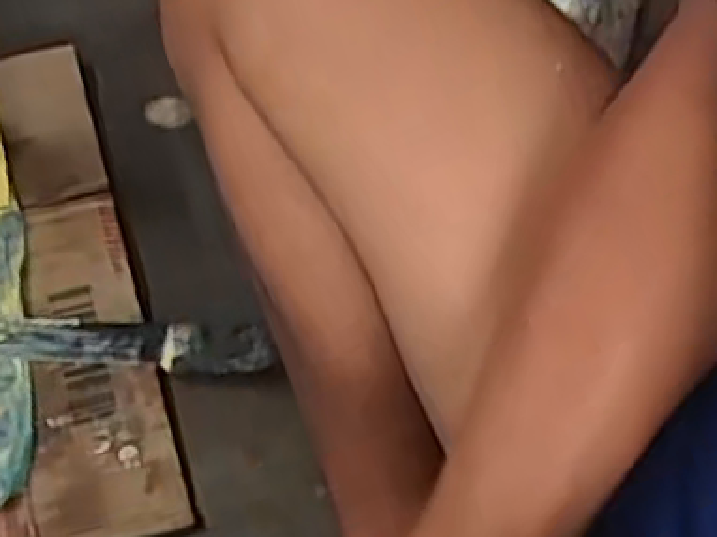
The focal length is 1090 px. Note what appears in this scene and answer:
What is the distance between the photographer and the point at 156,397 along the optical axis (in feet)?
2.516

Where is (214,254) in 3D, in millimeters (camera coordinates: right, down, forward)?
(-126, -13, 956)

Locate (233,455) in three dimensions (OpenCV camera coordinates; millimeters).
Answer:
(-84, 125, 737)

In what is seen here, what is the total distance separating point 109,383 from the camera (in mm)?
775

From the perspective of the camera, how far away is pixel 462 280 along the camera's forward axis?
44.9 centimetres

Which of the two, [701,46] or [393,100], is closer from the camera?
[701,46]

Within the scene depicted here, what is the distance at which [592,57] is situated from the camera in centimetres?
46.0

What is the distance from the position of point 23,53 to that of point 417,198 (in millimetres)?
666

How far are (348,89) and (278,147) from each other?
44 mm

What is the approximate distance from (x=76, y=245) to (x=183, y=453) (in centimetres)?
21.6

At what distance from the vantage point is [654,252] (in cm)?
36.4

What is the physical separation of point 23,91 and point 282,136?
1.906 feet

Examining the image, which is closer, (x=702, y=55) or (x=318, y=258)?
(x=702, y=55)

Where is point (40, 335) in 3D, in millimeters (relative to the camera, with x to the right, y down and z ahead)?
(-231, 48, 801)

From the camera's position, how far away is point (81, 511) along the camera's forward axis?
711 mm

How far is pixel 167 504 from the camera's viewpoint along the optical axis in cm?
71.2

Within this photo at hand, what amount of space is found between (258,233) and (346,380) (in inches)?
3.11

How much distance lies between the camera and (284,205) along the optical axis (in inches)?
19.05

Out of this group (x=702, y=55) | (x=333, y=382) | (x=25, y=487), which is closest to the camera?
(x=702, y=55)

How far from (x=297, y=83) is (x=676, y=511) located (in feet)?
0.752

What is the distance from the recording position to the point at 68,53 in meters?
1.022

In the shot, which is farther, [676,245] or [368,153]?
[368,153]

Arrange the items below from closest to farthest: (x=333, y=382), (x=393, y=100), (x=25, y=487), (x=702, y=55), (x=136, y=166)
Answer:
(x=702, y=55) → (x=393, y=100) → (x=333, y=382) → (x=25, y=487) → (x=136, y=166)
